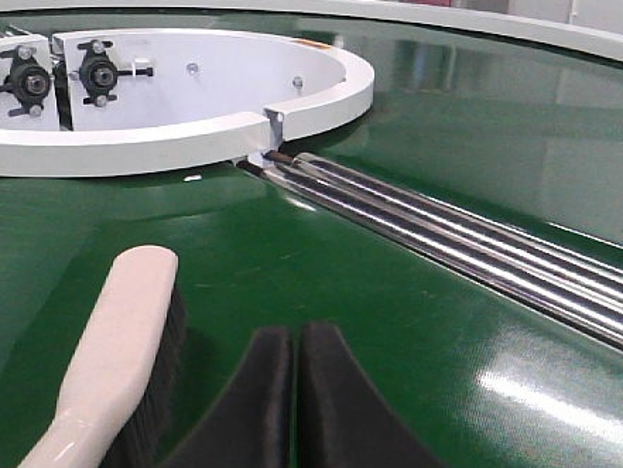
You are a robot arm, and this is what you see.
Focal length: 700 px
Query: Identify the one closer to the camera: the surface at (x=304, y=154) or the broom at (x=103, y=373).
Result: Going with the broom at (x=103, y=373).
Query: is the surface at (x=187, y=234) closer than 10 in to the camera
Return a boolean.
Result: false
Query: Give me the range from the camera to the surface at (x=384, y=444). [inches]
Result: About 3.2 in.
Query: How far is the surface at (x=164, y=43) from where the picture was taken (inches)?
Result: Around 45.2 in.
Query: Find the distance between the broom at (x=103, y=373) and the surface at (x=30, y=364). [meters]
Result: Just about 0.121 m.
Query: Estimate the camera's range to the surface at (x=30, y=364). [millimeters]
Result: 397 mm.
